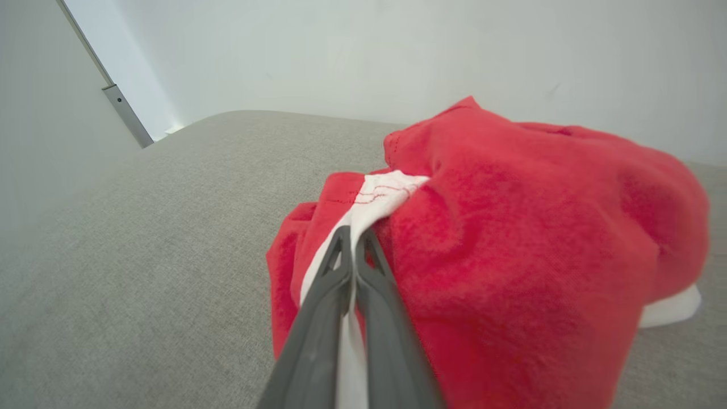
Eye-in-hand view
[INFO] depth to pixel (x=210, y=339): 17 cm
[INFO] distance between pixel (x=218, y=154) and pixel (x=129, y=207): 12 cm
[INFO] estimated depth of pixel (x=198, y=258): 22 cm
